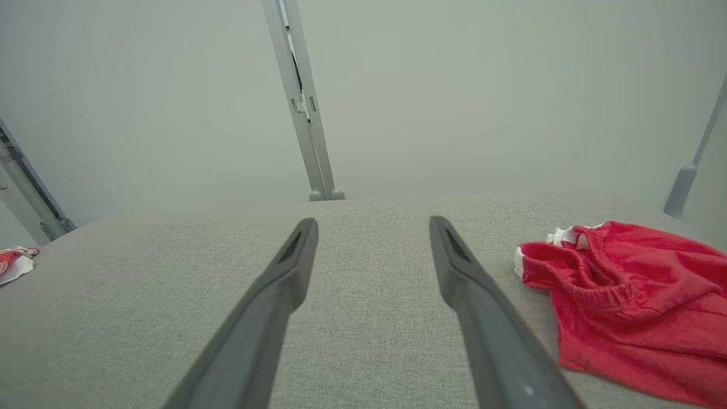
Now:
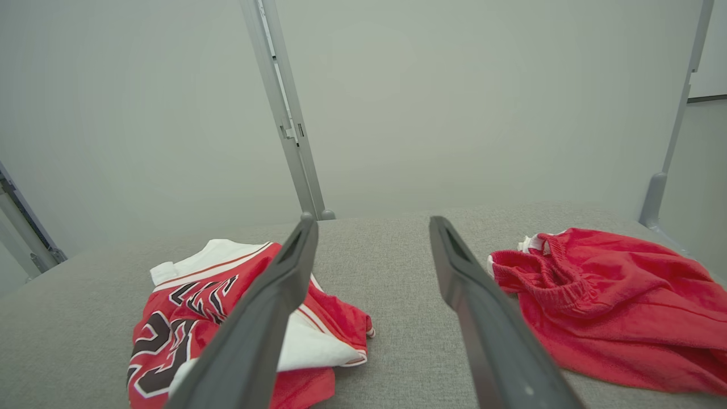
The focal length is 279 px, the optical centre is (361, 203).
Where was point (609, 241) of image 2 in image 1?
[651, 237]
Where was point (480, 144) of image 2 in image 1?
[501, 126]
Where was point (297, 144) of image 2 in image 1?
[309, 120]
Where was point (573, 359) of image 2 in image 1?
[612, 367]
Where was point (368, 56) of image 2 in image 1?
[387, 25]
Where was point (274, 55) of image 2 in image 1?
[287, 26]
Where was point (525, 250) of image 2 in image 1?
[556, 242]
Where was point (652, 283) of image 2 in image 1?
[705, 288]
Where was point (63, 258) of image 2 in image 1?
[72, 227]
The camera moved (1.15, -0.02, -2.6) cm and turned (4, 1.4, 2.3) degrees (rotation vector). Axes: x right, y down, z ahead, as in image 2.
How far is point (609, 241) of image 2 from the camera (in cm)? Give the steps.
In image 1: (651, 237)
Lens distortion: too large to triangulate
Estimated depth ≈ 28.4 cm
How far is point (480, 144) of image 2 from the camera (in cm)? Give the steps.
In image 1: (501, 126)
Lens distortion: small
Without the rotation = (501, 126) rotated by (-4, -1.4, -2.3) degrees = (488, 142)
Shift in x = 488 - 480 = 8 px, too small to triangulate
Estimated depth ≈ 74.0 cm
